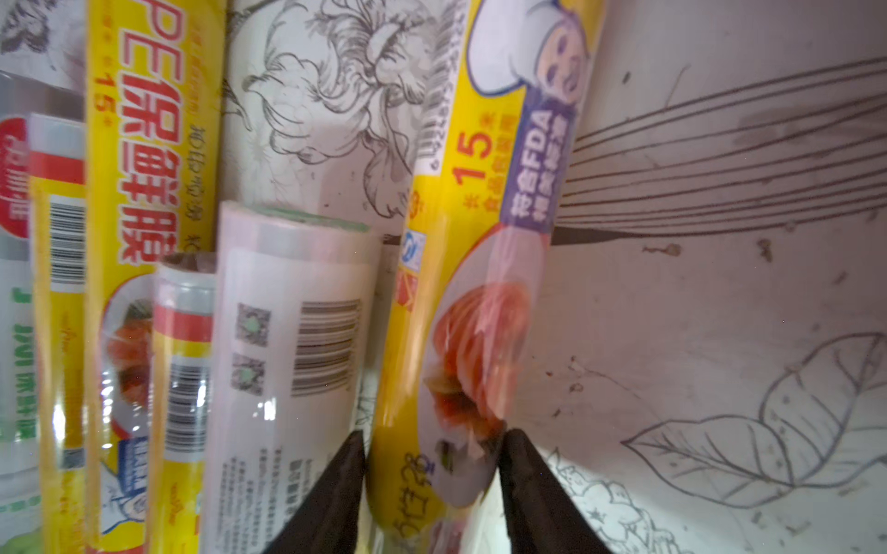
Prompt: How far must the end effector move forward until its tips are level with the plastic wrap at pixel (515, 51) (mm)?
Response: 13 mm

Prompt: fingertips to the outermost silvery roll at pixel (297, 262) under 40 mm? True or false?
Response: False

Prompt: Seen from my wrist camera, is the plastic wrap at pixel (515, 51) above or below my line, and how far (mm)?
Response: Up 97 mm

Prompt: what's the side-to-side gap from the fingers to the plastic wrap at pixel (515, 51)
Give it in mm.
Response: Right 16 mm

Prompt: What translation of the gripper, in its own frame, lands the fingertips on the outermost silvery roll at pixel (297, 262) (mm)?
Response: Left 38 mm / up 53 mm / forward 13 mm

